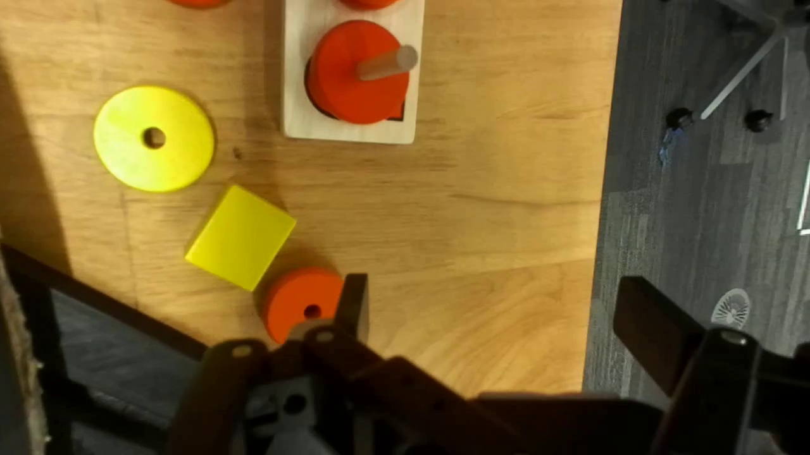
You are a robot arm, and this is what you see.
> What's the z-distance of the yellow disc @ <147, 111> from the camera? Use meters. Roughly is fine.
0.16 m.
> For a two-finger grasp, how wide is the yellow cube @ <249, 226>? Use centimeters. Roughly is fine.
3 cm.
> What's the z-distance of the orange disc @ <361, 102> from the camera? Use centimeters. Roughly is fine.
17 cm.
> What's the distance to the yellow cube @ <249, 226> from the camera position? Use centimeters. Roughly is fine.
17 cm.
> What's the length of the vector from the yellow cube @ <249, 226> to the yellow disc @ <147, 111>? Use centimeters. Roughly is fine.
5 cm.
